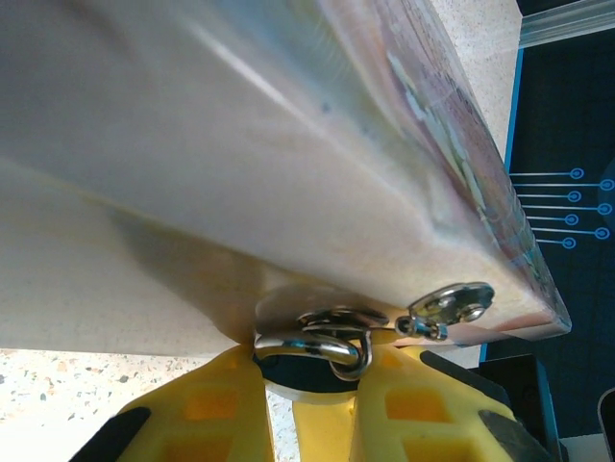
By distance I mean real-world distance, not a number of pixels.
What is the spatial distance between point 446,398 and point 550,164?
2.235ft

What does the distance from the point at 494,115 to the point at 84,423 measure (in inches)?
22.96

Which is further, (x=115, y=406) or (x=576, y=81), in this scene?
(x=576, y=81)

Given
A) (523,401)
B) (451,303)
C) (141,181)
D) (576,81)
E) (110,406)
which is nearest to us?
(141,181)

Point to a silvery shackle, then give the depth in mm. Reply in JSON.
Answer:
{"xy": [323, 346], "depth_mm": 78}

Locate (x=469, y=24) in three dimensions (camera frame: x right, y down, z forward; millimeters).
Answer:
(194, -247, 444)

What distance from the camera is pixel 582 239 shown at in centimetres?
56.7

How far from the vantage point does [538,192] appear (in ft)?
2.025

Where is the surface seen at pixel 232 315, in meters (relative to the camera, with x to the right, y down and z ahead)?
(-0.016, 0.018, 0.080)

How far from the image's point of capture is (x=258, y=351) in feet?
0.270

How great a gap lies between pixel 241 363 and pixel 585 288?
646 millimetres

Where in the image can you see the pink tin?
(288, 164)

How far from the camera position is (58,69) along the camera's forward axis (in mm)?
33

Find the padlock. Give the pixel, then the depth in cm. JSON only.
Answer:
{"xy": [288, 372], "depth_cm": 7.9}

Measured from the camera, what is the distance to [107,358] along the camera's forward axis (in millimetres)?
163

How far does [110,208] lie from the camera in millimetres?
48

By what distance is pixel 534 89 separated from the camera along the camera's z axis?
65.0 centimetres

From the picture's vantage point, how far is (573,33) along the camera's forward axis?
0.607m

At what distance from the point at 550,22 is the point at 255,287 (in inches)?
30.47

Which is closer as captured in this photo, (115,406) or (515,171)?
(115,406)
